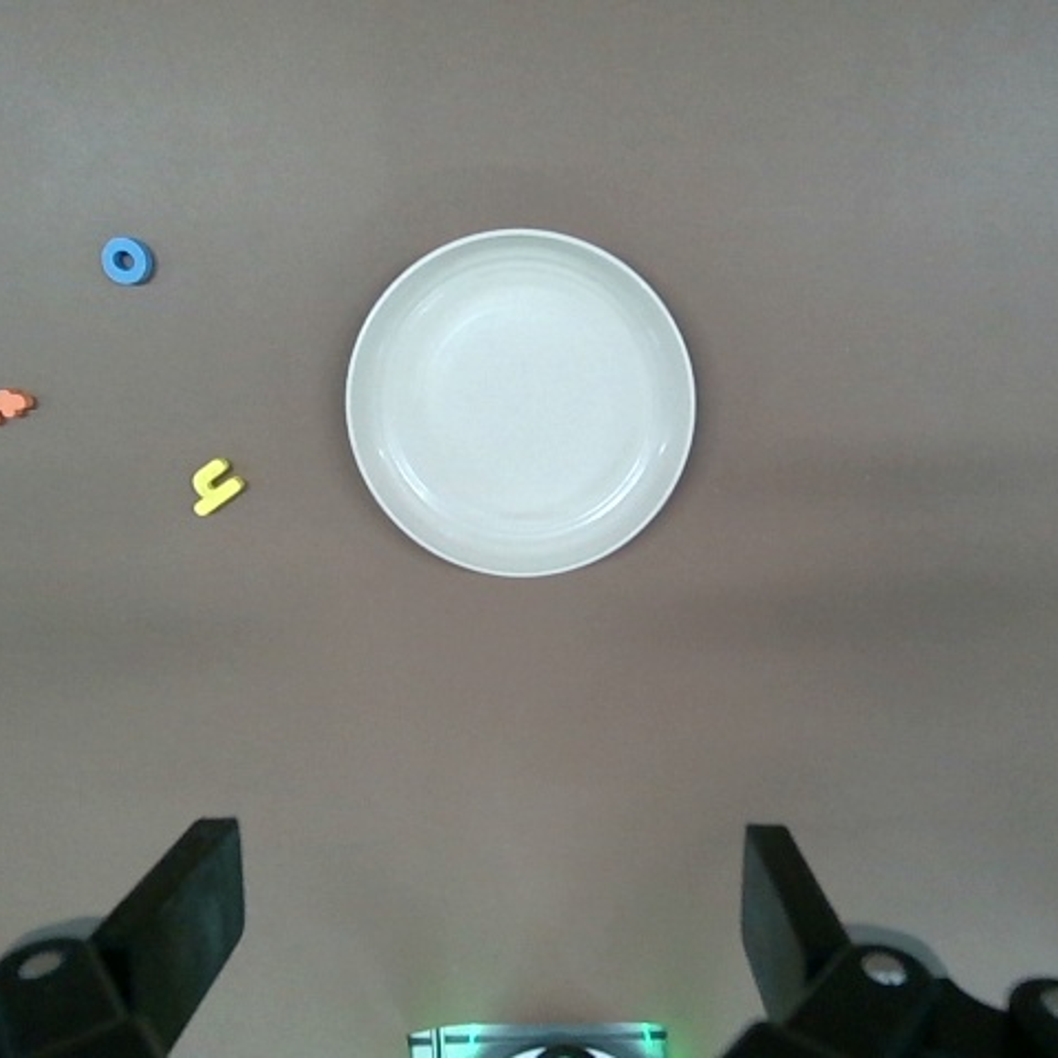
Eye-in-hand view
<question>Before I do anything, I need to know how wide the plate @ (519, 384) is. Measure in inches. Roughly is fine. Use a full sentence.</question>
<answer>The span of the plate @ (519, 384) from edge to edge is 8 inches.</answer>
